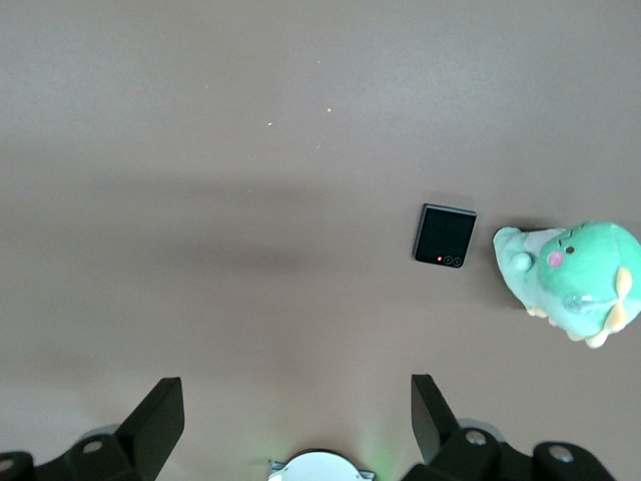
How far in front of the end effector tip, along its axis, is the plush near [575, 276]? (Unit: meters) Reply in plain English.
In the pointing direction, the distance still to close between the jaws and the plush near [575, 276] is 0.224m.
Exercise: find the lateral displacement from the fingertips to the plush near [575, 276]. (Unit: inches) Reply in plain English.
The lateral move that lines the hand up with the plush near [575, 276] is 10.6in to the right.
